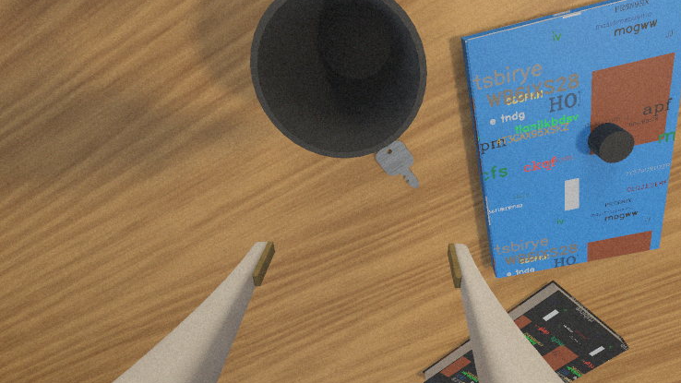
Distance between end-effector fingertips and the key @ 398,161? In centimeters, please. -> Around 16.6 cm, I'd say.
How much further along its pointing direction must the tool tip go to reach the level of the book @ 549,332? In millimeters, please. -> 155 mm from the fingertips.
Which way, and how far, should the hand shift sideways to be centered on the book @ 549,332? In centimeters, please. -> Roughly 16.9 cm right.
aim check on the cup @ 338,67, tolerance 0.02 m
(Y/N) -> N
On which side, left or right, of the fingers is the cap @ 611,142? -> That's right.
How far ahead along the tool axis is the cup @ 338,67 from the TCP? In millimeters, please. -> Still 160 mm.
